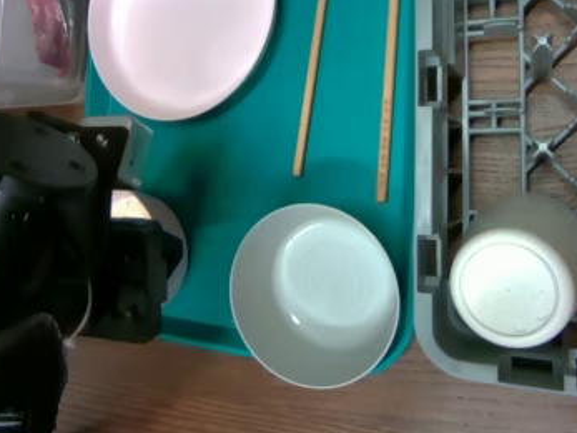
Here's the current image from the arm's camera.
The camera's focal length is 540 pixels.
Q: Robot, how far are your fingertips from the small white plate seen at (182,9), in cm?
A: 40.7 cm
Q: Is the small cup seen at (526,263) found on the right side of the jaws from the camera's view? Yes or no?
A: Yes
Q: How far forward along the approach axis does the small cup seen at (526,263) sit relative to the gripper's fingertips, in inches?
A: 4.9 in
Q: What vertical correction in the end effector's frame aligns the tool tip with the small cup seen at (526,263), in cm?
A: 7.5 cm down
